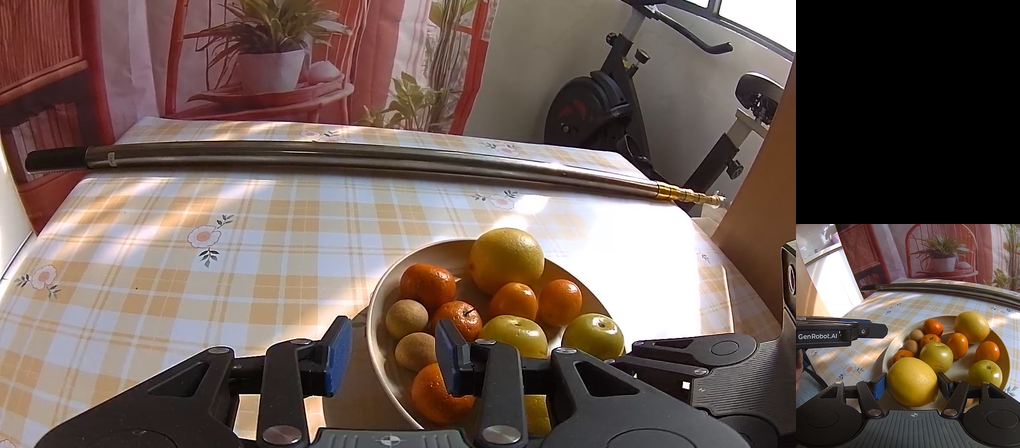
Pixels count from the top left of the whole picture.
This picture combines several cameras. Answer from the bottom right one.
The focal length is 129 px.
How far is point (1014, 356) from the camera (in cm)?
17.6
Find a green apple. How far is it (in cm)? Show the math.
Position in the image: (936, 357)
Opposite edges: (925, 344), (950, 367)
Size in the image = √((950 − 925)² + (367 − 344)²) = 34 px
Actual size ≈ 4.5 cm
Distance from the camera = focal length × actual size / size in the image = 129 × 4.5 / 34 = 17.1 cm
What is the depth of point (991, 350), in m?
0.161
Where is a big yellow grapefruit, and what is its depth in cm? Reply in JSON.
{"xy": [912, 381], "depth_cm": 10.9}
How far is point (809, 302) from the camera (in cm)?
79.7
